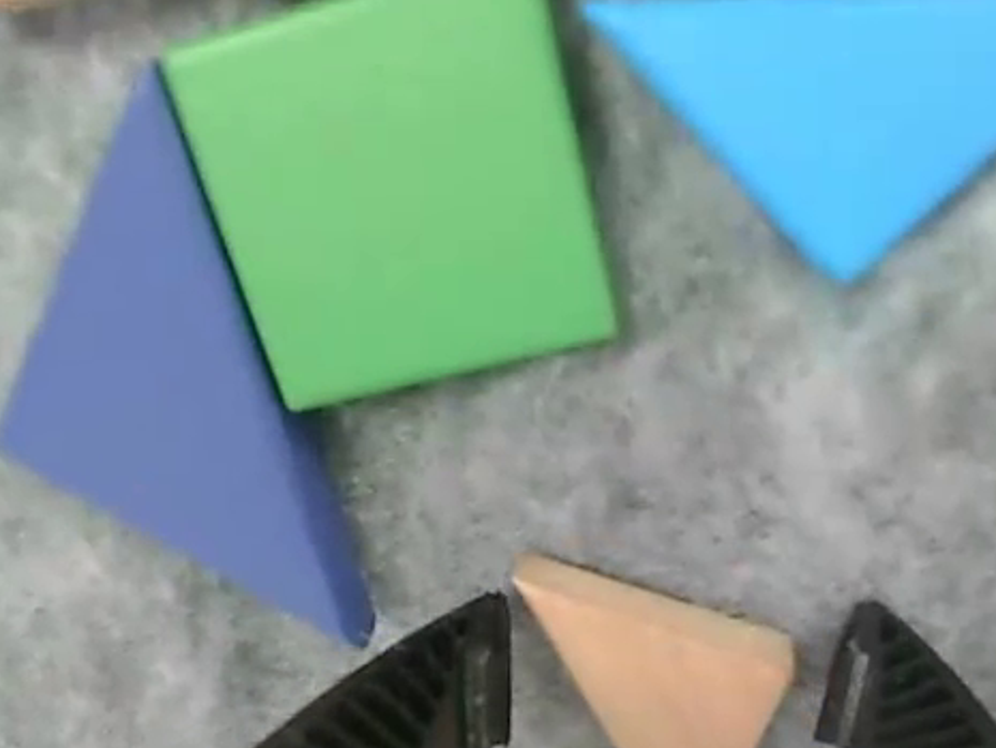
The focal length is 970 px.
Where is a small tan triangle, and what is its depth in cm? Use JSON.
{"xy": [669, 704], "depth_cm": 11.8}
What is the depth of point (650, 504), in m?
0.114
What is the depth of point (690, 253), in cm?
10.1
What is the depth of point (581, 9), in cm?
9.2
